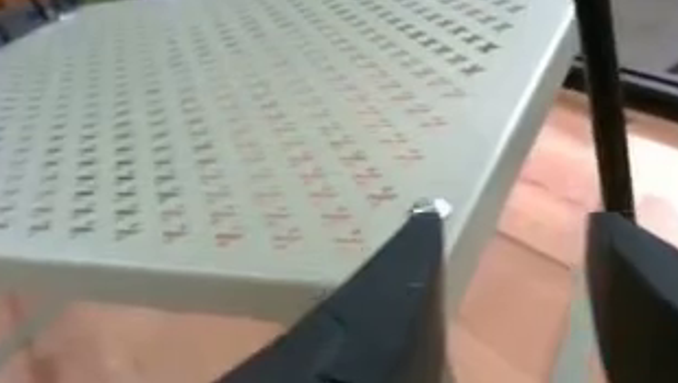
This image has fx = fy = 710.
In terms of distance to the camera, between the stick seen at (600, 71) and point (302, 29) the larger belongs to point (302, 29).
Of the two, point (486, 14) and point (145, 254), the one nearest the camera is point (145, 254).
In this photo, of point (276, 25) and point (254, 112), the one closer to the camera is point (254, 112).
The range from the camera to point (401, 364) is 6.7 centimetres.
